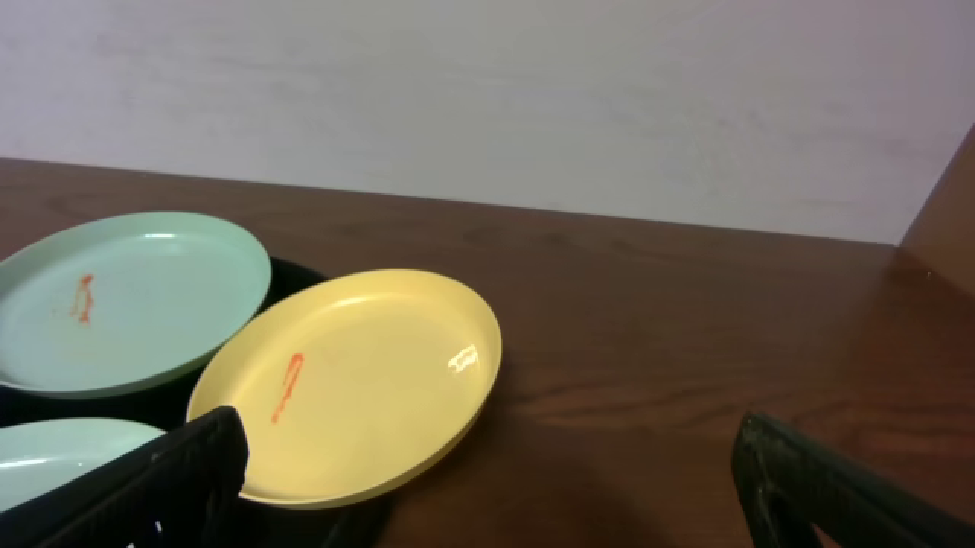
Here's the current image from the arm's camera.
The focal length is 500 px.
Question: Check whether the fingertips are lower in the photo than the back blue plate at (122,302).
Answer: Yes.

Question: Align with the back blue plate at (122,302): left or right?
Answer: Left.

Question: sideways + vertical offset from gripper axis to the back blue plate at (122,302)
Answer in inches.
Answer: 10 inches left; 4 inches down.

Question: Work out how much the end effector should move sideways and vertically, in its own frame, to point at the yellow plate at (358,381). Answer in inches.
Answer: 3 inches left; 5 inches down.

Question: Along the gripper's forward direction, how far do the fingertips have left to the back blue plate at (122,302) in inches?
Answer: 9 inches.

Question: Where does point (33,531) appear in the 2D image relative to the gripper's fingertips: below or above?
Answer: Below.

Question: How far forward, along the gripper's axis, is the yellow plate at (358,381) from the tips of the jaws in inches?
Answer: 7 inches.

